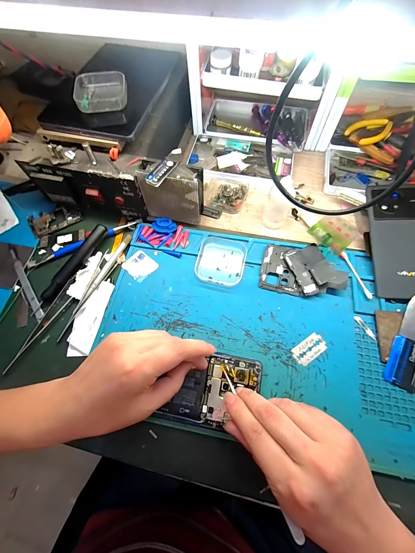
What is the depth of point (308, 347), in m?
0.281
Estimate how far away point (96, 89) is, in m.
0.303
